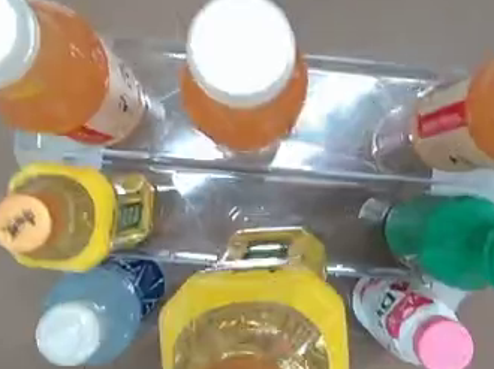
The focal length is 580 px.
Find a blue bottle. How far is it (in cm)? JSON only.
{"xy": [95, 309], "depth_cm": 37.2}
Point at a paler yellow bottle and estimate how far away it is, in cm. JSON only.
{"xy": [255, 324], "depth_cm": 16.5}
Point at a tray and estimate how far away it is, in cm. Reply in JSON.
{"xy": [345, 157], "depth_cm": 40.3}
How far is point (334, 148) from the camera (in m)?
0.403
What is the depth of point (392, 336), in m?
0.448
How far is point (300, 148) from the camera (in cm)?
40.2
